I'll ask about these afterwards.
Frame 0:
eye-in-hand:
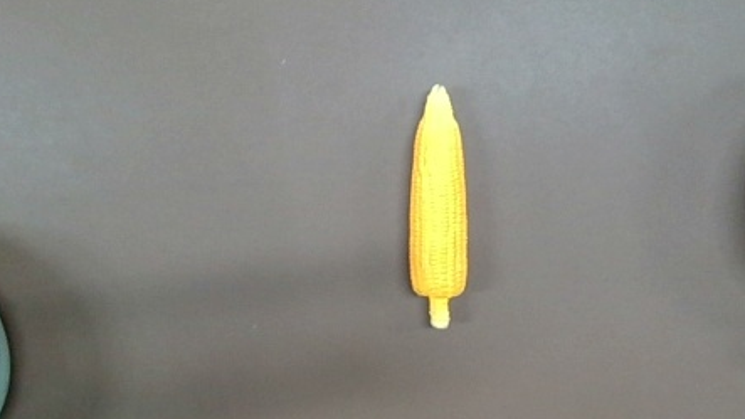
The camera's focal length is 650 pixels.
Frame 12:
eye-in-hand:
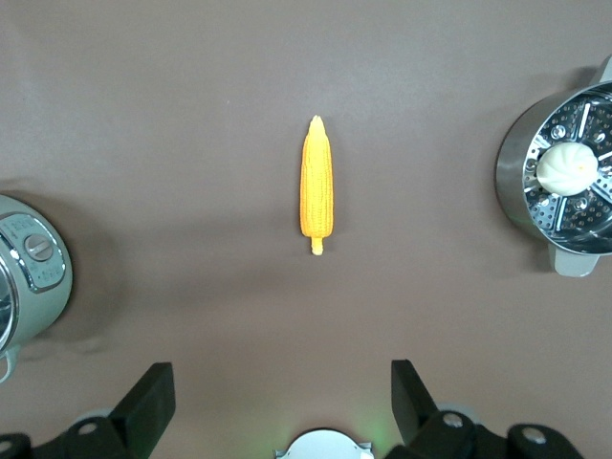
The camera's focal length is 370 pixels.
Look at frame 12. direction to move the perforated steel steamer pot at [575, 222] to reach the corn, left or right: left
